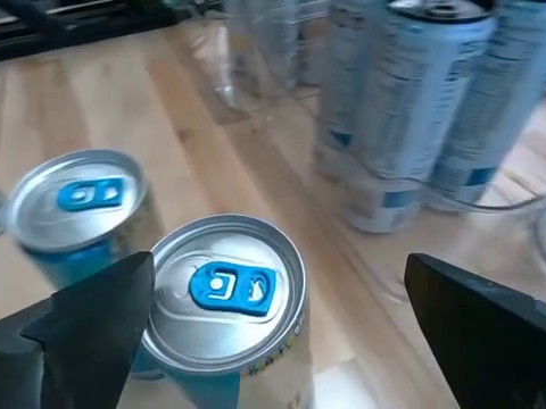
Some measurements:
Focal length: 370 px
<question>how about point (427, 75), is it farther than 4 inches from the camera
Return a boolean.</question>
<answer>True</answer>
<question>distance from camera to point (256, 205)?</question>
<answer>It's roughly 0.311 meters from the lens.</answer>
